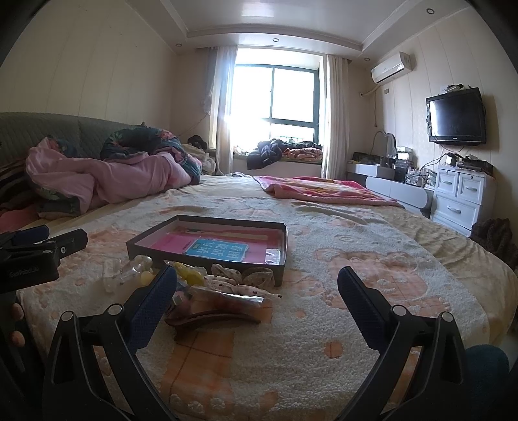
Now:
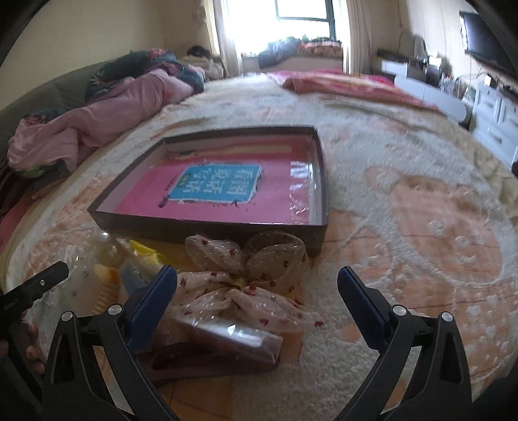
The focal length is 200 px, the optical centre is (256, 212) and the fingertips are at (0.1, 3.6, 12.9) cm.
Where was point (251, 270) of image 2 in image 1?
[245, 281]
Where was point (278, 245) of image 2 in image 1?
[260, 272]
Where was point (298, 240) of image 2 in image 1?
[270, 270]
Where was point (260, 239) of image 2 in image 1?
[250, 270]
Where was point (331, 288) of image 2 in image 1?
[287, 296]
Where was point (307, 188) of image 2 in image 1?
[276, 259]
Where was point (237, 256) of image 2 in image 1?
[239, 274]
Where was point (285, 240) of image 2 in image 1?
[263, 270]
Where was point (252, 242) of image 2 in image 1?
[245, 273]
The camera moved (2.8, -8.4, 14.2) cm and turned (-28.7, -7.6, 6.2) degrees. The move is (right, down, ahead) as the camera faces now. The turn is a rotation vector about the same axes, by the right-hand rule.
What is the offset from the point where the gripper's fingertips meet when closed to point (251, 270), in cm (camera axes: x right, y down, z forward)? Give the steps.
In image 1: (245, 281)
Lens distortion: small
Without the rotation = (245, 281) rotated by (28.7, 7.6, -6.2) degrees = (274, 177)
Disparity in y = 177 - 270 = -93 px
Pixels from centre = 177 - 212 = -35 px
Depth = (focal length × move down - pixels from centre × move ahead) / disparity = (200 × (-8.4) - (-35) × 14.2) / (-93) = (-1680 - (-497)) / (-93) = -1183 / (-93) = 12.7 cm
Right of the camera = (x - centre x) × depth / focal length = (251 - 256) × 12.7 / 200 = -0.3 cm
Down from the camera = (y - centre y) × depth / focal length = (270 - 212) × 12.7 / 200 = 3.7 cm
Offset = (right, down, depth) - fingertips = (-0.3, 3.7, 12.7) - (0.1, 3.6, 12.9) = (-0.4, 0.1, -0.2) cm
Between the fingers? yes
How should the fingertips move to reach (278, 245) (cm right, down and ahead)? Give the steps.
In image 1: (260, 272)
Lens distortion: small
Without the rotation = (260, 272) rotated by (28.7, 7.6, -6.2) degrees = (288, 167)
Disparity in y = 167 - 245 = -78 px
Pixels from centre = 167 - 212 = -45 px
Depth = (focal length × move down - pixels from centre × move ahead) / disparity = (200 × (-8.4) - (-45) × 14.2) / (-78) = (-1680 - (-639)) / (-78) = -1041 / (-78) = 13.3 cm
Right of the camera = (x - centre x) × depth / focal length = (278 - 256) × 13.3 / 200 = 1.5 cm
Down from the camera = (y - centre y) × depth / focal length = (245 - 212) × 13.3 / 200 = 2.2 cm
Offset = (right, down, depth) - fingertips = (1.5, 2.2, 13.3) - (0.1, 3.6, 12.9) = (1.4, -1.4, 0.4) cm
Between the fingers? maybe
